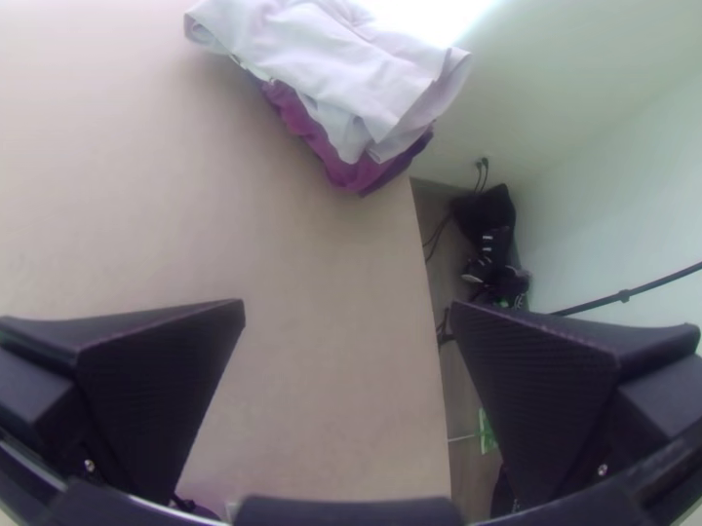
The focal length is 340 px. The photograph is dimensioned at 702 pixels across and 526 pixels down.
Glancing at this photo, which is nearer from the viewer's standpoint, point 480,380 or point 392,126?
point 480,380

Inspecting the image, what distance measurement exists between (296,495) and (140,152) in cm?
33.5

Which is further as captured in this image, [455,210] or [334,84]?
[455,210]

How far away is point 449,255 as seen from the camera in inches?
61.66

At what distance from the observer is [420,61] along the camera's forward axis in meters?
0.279

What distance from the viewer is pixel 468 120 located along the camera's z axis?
3.481 ft

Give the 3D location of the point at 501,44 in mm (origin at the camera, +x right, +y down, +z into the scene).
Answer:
(427, -596, 716)

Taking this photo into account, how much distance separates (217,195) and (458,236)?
1501mm

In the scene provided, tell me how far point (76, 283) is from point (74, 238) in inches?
1.56

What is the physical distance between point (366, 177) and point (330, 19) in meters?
0.173

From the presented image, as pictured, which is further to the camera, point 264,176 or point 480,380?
point 264,176

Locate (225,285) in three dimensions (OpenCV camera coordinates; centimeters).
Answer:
(-10.3, 2.1, 26.3)

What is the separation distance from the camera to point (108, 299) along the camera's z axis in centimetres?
21.4

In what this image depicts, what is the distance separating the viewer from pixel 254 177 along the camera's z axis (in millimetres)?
301

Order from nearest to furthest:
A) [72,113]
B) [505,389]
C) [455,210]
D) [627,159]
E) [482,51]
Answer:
[505,389] < [72,113] < [482,51] < [627,159] < [455,210]

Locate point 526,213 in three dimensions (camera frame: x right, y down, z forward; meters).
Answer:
(0.914, -0.236, 1.567)

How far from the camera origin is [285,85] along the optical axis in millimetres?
286

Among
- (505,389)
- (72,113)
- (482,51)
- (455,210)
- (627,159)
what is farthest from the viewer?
(455,210)

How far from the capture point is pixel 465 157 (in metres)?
1.303

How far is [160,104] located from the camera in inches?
10.72

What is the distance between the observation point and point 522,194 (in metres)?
1.573

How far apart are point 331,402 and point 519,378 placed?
23.2cm

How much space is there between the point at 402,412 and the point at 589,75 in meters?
1.180
